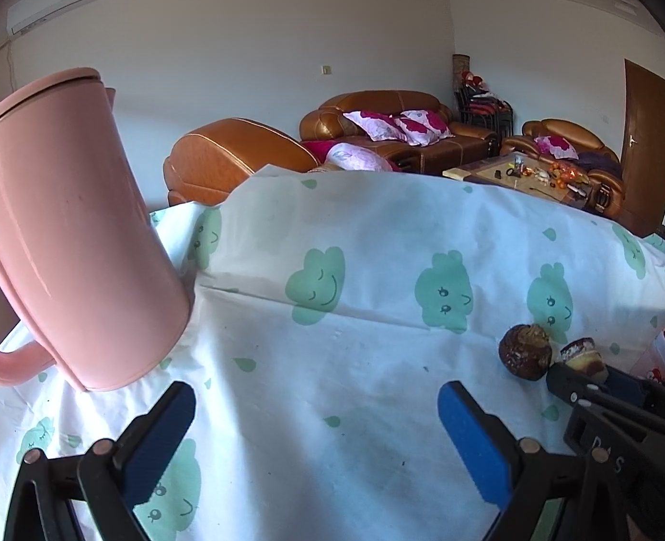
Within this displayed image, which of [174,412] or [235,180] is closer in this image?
[174,412]

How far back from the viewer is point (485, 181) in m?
1.35

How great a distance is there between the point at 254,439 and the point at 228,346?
0.07 metres

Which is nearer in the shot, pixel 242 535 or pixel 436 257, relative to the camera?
pixel 242 535

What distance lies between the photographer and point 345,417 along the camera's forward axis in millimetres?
142

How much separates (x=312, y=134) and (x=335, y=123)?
0.22m

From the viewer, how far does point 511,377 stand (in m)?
0.15

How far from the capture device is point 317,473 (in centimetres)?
11.5

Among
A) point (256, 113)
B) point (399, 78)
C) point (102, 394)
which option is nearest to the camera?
point (102, 394)

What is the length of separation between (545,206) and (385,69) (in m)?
3.28

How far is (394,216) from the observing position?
0.23 meters

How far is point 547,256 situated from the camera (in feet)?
0.62

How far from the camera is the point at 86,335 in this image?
14.1 cm

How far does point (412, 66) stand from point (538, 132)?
5.629 feet

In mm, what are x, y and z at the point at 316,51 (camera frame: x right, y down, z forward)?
(-104, -2004, 2115)

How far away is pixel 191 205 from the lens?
0.29m

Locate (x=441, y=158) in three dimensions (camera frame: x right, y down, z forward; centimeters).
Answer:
(89.5, -93.0, 217.1)

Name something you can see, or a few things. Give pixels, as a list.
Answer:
- pink jug (65, 231)
